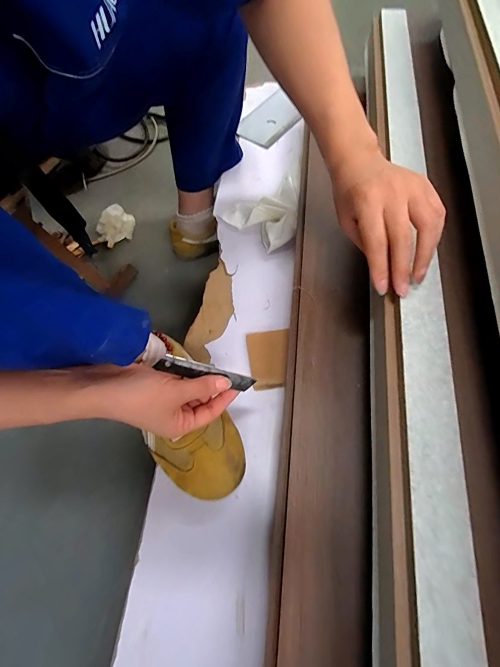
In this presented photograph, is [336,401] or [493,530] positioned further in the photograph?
[336,401]

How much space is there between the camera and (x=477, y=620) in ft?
0.676

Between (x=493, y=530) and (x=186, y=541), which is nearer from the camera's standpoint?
(x=493, y=530)

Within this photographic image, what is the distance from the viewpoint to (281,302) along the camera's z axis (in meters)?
0.497

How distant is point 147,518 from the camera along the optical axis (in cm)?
37.9

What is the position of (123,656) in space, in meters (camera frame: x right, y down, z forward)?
(-0.126, 0.322, 0.326)

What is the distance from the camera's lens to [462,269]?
12.43 inches

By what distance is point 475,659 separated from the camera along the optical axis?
7.81 inches

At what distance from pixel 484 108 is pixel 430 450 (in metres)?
0.332

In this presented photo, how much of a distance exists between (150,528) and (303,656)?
0.195 metres

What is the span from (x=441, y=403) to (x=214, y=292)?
13.69 inches

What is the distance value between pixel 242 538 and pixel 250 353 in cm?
22.3

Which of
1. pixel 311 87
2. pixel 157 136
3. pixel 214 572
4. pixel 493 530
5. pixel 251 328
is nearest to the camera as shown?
pixel 493 530

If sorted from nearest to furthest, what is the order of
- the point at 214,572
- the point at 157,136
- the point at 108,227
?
1. the point at 214,572
2. the point at 108,227
3. the point at 157,136

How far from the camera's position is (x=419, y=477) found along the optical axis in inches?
9.56

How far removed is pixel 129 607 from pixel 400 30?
34.34 inches

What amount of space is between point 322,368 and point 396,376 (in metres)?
0.093

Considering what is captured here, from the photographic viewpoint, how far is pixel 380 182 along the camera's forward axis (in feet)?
0.920

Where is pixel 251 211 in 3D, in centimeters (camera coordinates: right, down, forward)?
(0.3, -20.2, 54.2)

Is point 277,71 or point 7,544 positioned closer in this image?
point 277,71

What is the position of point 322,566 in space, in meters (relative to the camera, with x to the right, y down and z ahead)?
(0.064, 0.206, 0.289)

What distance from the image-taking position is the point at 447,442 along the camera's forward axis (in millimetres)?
251

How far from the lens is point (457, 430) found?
0.835 feet
